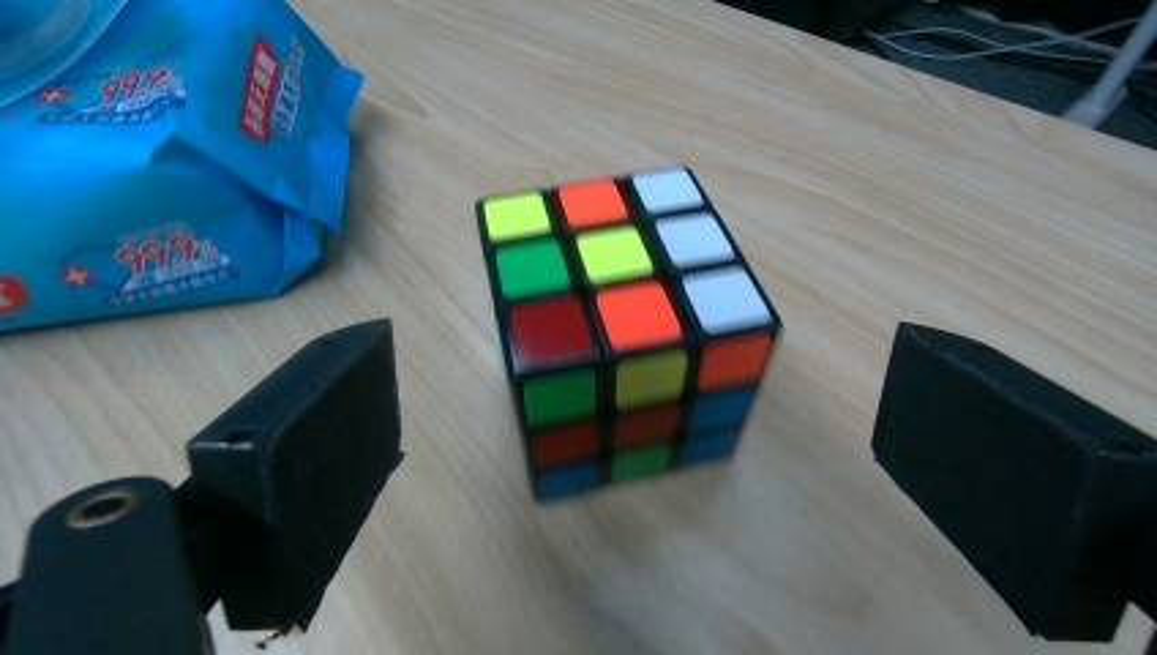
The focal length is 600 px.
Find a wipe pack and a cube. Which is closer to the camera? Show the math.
Wipe pack: pixel (148, 165), depth ≈ 15.6 cm
Cube: pixel (620, 320), depth ≈ 11.7 cm
Depths: 11.7 < 15.6
Answer: cube
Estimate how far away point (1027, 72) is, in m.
1.450
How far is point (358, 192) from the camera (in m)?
0.239
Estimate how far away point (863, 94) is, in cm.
28.1
